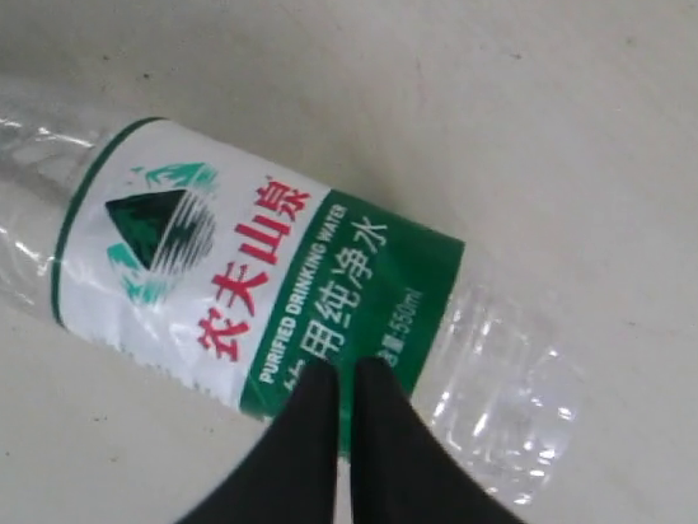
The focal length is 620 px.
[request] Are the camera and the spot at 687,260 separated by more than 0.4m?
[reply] no
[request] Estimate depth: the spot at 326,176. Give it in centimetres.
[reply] 19.8cm
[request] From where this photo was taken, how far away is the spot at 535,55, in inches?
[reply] 7.2in
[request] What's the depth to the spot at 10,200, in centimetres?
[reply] 21.1cm
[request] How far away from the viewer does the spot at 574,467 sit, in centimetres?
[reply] 20.6cm
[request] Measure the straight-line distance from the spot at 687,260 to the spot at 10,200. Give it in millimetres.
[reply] 216mm
